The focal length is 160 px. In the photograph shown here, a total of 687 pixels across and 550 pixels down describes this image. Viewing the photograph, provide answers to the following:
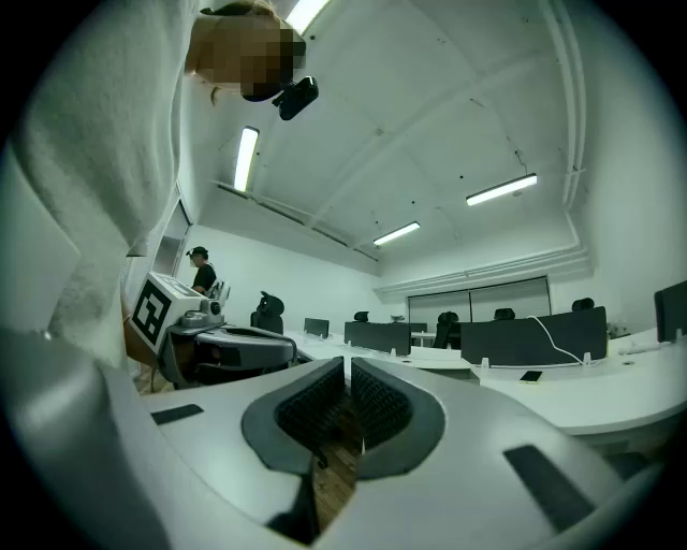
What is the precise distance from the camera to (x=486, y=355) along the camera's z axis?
0.652 metres

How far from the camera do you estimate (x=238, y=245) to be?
9.961 feet

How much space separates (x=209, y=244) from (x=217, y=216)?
2.170 feet

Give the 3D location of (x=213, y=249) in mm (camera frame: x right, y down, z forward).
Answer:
(-2674, -549, 2698)

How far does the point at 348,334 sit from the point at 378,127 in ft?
9.112

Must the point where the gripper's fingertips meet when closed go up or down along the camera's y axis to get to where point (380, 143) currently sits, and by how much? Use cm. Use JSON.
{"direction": "up", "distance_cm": 207.4}

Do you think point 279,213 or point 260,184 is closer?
point 260,184

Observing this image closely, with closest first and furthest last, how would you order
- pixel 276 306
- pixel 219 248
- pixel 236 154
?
pixel 276 306 → pixel 236 154 → pixel 219 248

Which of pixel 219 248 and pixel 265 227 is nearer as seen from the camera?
pixel 219 248

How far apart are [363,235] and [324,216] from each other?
125.3 cm

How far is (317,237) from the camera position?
4.241 metres

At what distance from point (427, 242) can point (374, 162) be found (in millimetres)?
2751

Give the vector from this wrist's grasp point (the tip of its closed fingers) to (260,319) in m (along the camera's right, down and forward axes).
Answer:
(-0.545, 0.220, 0.846)

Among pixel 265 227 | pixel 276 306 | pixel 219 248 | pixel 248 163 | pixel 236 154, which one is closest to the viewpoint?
pixel 276 306

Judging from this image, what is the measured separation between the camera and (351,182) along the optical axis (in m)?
2.645

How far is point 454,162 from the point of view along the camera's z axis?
2.041 meters

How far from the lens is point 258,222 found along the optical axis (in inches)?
133.19

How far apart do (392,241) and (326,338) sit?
356.0 cm

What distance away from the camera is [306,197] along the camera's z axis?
333.8cm

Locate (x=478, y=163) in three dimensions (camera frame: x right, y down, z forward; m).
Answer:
(2.192, -1.883, 1.914)

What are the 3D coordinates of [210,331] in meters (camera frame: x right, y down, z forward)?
(-0.145, 0.058, 0.139)

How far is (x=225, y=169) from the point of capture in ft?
7.983

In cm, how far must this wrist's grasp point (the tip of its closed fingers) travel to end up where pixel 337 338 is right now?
211.3

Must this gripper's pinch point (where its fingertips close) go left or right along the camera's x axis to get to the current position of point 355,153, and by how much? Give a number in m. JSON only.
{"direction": "right", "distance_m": 0.162}

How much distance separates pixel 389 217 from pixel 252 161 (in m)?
3.170

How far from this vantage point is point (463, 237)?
3.338m

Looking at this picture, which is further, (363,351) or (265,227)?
(265,227)
